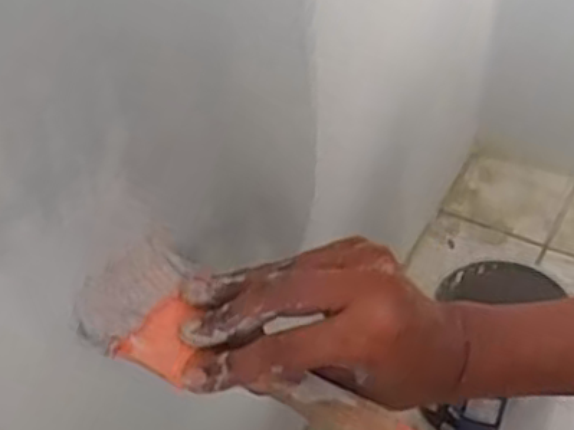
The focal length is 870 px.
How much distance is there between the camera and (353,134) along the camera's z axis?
3.310 ft

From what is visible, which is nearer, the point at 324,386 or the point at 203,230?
the point at 324,386

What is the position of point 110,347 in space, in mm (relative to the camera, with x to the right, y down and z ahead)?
(-84, 63, 407)

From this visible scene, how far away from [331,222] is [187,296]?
650 mm

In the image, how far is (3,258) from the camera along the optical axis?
1.138 feet

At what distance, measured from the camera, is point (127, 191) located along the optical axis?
41.9cm

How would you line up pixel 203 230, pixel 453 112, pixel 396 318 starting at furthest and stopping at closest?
1. pixel 453 112
2. pixel 203 230
3. pixel 396 318

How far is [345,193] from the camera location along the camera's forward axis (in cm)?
105.6

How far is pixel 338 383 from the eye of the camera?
410 mm

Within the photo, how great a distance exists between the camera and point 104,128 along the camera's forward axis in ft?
1.289

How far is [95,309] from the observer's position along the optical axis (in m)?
0.404

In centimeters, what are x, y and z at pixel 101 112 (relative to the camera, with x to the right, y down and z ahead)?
(-8.3, -4.6, 38.8)

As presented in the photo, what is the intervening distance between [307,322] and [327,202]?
67.1 centimetres

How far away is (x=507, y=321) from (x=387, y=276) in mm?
85

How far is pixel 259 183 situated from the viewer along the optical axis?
1.865 ft

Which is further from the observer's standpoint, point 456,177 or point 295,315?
point 456,177

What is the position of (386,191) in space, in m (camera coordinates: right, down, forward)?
(0.117, -0.027, 1.058)

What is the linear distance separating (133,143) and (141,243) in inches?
2.02

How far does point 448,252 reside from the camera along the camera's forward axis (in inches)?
37.82

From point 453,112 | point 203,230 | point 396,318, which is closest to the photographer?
point 396,318

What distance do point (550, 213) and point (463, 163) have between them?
11.2 centimetres
